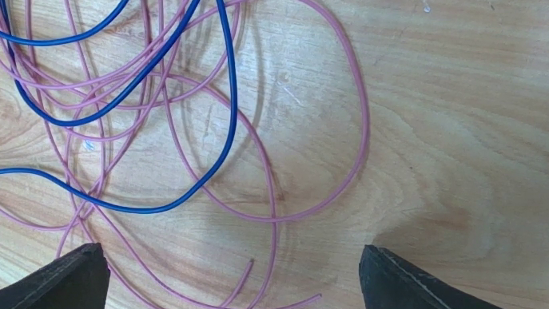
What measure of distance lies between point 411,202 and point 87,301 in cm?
9.1

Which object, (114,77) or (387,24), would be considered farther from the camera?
(114,77)

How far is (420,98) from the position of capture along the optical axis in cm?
13.9

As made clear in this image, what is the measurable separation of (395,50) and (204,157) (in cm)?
6.5

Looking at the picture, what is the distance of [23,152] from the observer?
18.7cm

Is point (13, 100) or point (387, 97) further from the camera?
point (13, 100)

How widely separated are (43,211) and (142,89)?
0.068 m

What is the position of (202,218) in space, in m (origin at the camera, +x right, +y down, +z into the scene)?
(-0.024, 0.021, 0.168)

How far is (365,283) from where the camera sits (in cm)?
15.2

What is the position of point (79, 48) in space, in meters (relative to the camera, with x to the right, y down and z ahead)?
(-0.064, -0.035, 0.169)

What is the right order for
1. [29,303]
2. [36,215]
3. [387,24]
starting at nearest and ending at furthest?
1. [29,303]
2. [387,24]
3. [36,215]

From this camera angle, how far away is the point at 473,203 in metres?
0.140

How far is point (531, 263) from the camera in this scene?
139 millimetres

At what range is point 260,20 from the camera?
148 millimetres

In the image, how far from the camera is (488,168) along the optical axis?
0.137 metres

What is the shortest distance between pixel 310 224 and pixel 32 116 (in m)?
0.107

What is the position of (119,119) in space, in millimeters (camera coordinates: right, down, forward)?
(-52, -12, 170)

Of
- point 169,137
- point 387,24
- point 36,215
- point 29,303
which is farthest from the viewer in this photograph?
point 36,215

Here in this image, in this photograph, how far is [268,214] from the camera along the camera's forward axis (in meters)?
0.160

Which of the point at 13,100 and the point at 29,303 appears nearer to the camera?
the point at 29,303

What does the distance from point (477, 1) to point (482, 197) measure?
49 millimetres

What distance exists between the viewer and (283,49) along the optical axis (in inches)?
5.82

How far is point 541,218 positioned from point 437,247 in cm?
2.7
